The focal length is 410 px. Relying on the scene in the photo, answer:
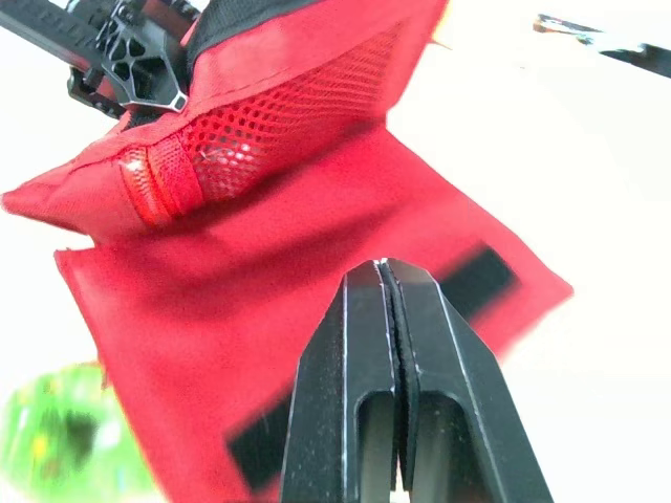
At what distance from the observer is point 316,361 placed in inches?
2.56

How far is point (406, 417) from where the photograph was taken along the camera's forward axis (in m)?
0.06

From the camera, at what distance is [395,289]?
0.07 meters

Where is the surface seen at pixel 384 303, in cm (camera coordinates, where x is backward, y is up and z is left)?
(-7.2, -0.9, -0.8)

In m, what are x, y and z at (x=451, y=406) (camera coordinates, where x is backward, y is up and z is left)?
(-0.056, -0.022, -0.016)

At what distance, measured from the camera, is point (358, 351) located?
62 millimetres

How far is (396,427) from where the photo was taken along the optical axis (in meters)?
0.06

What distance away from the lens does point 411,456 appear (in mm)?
62

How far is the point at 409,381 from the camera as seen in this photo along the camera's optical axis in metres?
0.06

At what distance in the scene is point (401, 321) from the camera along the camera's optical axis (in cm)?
6.8
